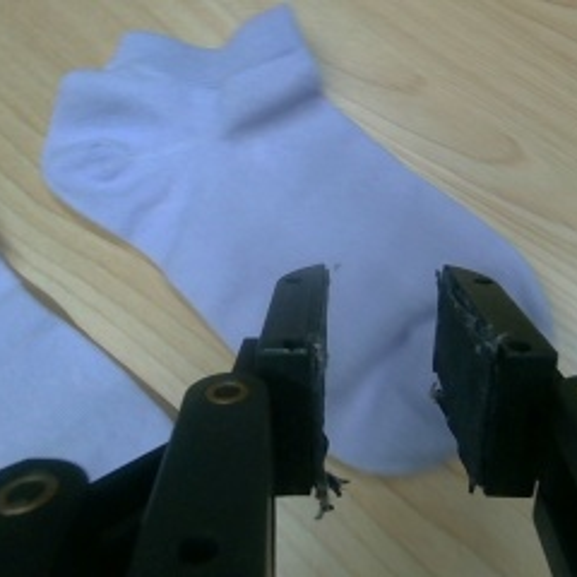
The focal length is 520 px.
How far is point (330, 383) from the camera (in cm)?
16.1
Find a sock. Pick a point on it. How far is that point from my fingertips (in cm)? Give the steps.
Where the fingertips would meet: pixel (372, 318), depth: about 11.2 cm
Sock: pixel (205, 155), depth: about 18.1 cm
Ahead = object depth - fingertip depth = 18.1 - 11.2 = 6.9 cm
Right of the fingertips: about -5.2 cm
Down from the fingertips: about -5.3 cm
Straight-line distance = sqrt(ahead^2 + right^2 + down^2) = sqrt(6.9^2 + (-5.2)^2 + (-5.3)^2) = 10.1 cm
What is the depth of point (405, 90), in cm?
18.4
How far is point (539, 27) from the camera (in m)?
0.188
